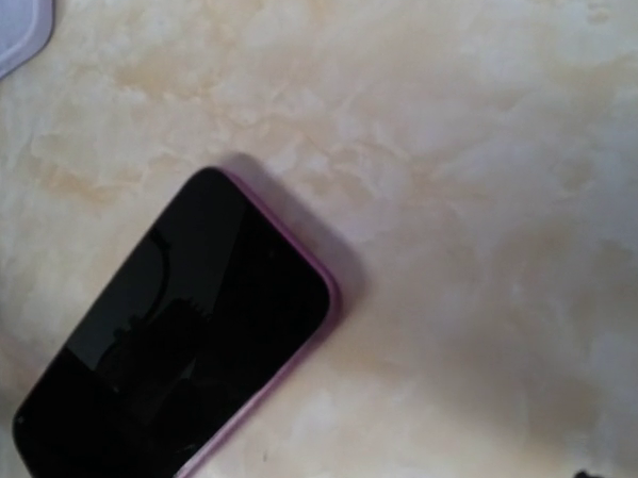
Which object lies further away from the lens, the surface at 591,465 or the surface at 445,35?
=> The surface at 445,35.
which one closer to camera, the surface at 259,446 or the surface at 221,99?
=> The surface at 259,446.
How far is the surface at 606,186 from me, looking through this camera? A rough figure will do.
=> Roughly 140 millimeters.
